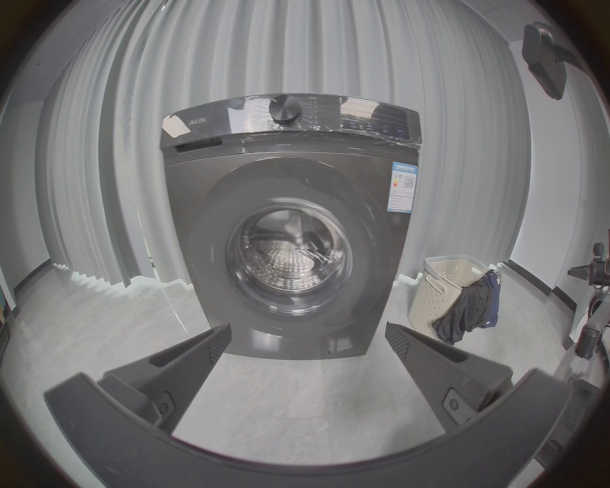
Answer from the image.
### What depth would a depth sensor at the camera report for pixel 334,220 in meters? Just the number.
0.331

### please estimate depth for pixel 437,333
Give it in meters. Just the number.
0.496

### Compared with pixel 411,317, is pixel 369,270 closer to the camera?
yes

